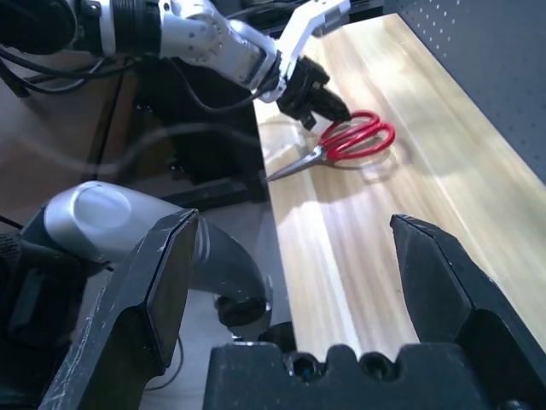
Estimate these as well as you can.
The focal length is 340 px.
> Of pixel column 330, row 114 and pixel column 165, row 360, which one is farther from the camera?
pixel column 330, row 114
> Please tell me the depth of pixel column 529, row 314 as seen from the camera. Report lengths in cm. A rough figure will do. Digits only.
28
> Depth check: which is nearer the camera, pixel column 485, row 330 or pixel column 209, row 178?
pixel column 485, row 330
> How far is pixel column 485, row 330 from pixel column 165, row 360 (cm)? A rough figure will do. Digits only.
8
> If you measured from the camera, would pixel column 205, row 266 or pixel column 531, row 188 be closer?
pixel column 531, row 188
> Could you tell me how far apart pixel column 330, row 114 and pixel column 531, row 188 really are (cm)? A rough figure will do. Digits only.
23
